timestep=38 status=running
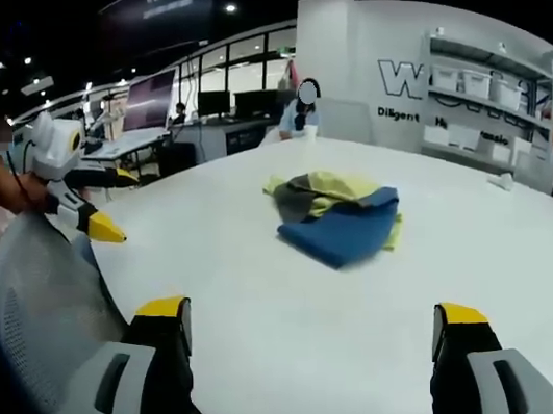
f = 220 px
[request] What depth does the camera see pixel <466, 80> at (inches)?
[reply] 46.6 inches
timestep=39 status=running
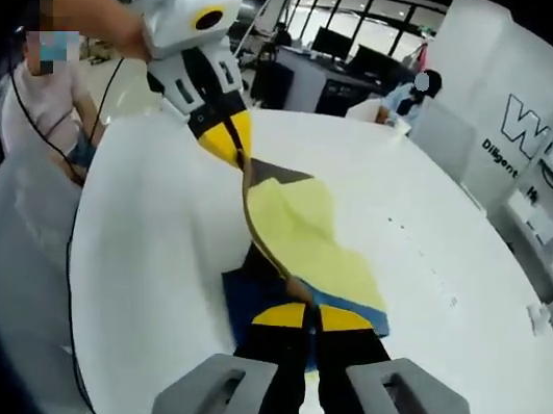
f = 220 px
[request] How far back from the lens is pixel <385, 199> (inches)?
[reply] 18.6 inches
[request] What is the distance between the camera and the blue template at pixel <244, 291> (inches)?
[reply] 10.1 inches
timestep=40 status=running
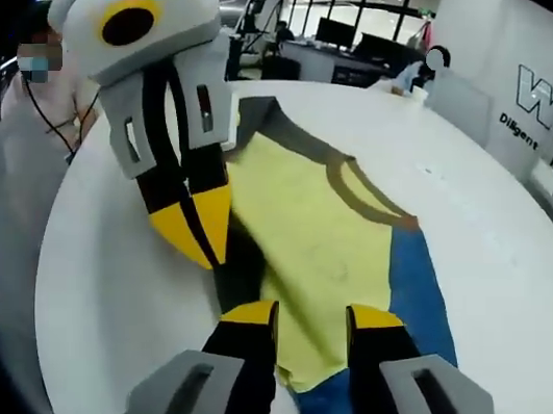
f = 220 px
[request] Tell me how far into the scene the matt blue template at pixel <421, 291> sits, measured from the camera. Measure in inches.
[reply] 6.2 inches
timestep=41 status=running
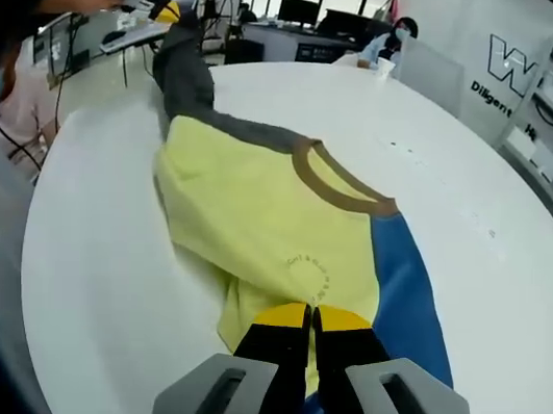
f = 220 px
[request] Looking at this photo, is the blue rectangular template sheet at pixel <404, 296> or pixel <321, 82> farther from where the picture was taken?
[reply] Pixel <321, 82>
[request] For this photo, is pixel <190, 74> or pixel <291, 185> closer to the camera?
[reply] Pixel <291, 185>
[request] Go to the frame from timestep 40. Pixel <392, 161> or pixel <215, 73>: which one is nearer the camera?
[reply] Pixel <215, 73>
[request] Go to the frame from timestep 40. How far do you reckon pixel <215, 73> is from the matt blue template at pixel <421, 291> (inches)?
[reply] 9.0 inches
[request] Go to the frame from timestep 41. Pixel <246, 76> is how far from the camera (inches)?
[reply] 17.8 inches
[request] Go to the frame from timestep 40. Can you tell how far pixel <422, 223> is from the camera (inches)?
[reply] 8.9 inches
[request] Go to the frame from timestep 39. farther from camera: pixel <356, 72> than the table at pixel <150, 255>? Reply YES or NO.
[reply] YES
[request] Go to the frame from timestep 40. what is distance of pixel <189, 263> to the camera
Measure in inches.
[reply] 6.7 inches
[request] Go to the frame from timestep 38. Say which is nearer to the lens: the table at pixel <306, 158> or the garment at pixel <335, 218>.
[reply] The garment
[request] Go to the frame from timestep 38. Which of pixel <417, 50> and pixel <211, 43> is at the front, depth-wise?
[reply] Pixel <417, 50>
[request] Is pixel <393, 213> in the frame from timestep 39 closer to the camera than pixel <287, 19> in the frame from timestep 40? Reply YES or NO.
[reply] YES
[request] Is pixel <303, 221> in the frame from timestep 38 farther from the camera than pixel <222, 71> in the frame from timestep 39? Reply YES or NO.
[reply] YES
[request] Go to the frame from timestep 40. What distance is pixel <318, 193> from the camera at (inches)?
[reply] 9.0 inches
